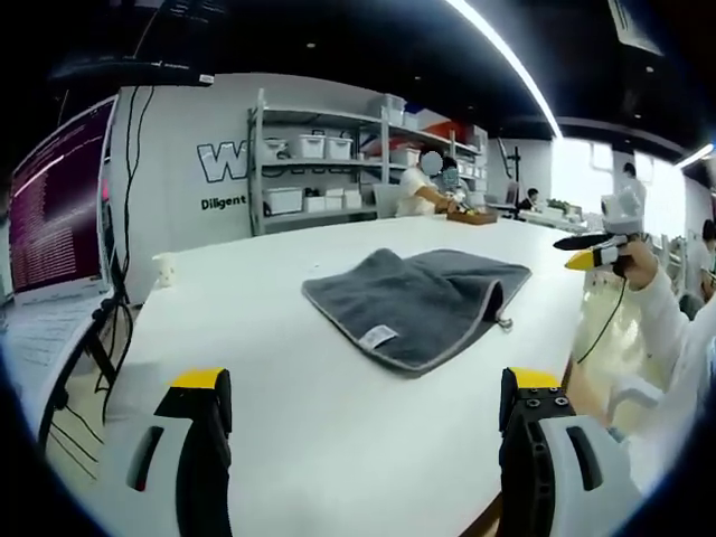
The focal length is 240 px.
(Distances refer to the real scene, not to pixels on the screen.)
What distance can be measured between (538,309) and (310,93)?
3.34m

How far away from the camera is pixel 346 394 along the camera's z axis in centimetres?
23.3

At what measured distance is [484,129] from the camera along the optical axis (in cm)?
465.1

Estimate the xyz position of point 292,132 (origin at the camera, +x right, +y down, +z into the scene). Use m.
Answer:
(-0.861, -1.677, 2.498)

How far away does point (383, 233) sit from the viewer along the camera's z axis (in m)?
1.06

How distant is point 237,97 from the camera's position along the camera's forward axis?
6.406 feet

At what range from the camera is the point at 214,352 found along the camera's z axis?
0.920 ft

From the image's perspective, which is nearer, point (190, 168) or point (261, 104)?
point (261, 104)

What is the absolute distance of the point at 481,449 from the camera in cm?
14.9

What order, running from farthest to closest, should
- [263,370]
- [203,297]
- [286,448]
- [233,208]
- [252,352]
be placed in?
[233,208] > [203,297] > [252,352] > [263,370] > [286,448]

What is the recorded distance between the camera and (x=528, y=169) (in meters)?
4.77

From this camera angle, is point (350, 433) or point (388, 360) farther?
point (388, 360)

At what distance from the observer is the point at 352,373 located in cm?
26.6

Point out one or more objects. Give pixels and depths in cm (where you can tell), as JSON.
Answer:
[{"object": "white label", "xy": [380, 336], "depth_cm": 32.4}, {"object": "person", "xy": [420, 190], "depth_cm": 174.4}, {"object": "monitor", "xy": [62, 201]}, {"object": "white table", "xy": [280, 370], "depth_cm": 26.3}, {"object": "small white cup", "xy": [166, 269], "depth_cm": 47.7}, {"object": "grey towel", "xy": [416, 300], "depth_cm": 43.0}]

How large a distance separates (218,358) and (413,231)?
1010 mm

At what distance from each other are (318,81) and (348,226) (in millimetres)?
2673

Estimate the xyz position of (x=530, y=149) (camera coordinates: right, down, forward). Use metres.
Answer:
(4.518, -3.182, 4.547)

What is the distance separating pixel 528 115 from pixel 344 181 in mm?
4354
